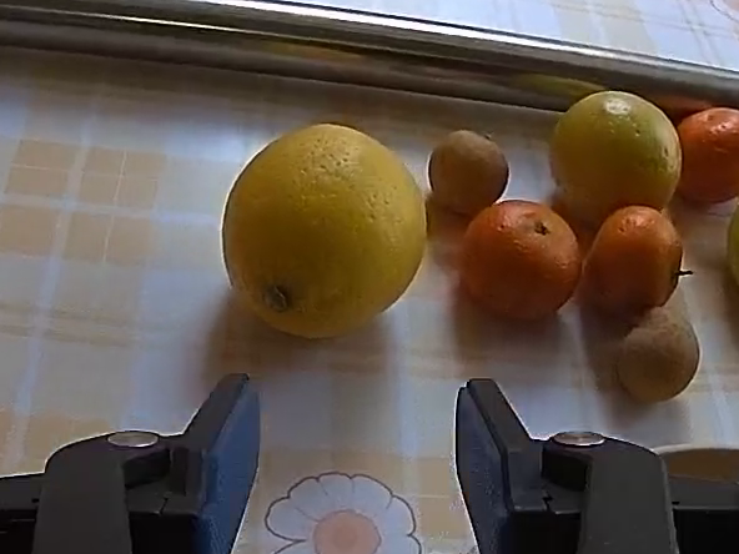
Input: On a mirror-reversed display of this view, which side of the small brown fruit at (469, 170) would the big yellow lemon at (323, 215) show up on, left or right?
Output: right
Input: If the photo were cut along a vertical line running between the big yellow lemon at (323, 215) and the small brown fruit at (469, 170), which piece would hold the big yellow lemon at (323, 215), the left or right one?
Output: left
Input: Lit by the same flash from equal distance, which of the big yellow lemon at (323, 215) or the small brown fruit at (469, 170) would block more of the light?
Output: the big yellow lemon
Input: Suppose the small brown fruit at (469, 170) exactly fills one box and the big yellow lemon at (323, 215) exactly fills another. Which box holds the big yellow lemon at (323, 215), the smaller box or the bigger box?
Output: the bigger box
